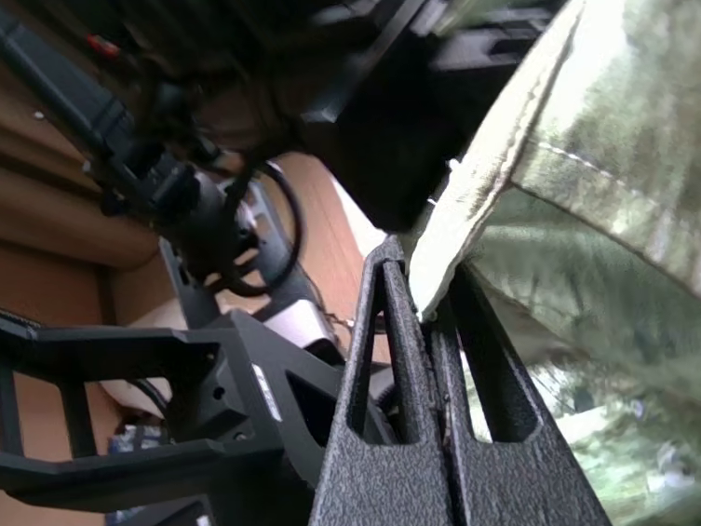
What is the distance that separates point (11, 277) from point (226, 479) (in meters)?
1.686

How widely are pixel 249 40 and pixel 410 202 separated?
0.283ft

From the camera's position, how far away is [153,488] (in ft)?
1.002

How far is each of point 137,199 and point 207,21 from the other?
42.2 cm

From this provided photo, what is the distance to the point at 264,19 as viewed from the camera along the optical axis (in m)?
0.212

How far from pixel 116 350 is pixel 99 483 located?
8.9 cm

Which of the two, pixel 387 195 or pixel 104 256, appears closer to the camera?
pixel 387 195

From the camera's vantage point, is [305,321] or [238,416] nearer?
[238,416]

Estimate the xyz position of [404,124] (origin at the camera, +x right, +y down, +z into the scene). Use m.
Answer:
(0.017, -0.044, 0.193)

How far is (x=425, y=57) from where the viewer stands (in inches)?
7.40

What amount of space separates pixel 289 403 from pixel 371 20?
0.904ft

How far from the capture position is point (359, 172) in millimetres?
187

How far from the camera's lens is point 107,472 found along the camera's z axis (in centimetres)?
28.2

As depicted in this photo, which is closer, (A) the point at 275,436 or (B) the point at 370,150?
(B) the point at 370,150

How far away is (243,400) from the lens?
0.362 meters

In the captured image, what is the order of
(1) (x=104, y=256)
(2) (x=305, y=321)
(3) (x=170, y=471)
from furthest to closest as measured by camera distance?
1. (1) (x=104, y=256)
2. (2) (x=305, y=321)
3. (3) (x=170, y=471)

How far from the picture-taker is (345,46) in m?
0.198

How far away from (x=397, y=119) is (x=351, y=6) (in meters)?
0.040

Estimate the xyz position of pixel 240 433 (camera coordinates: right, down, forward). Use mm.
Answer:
(-65, 101, 355)

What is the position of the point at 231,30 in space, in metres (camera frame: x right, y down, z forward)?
(-0.043, -0.084, 0.222)

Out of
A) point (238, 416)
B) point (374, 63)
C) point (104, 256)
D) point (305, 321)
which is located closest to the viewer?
point (374, 63)

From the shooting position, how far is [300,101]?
222 millimetres

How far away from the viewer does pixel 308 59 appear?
211 mm
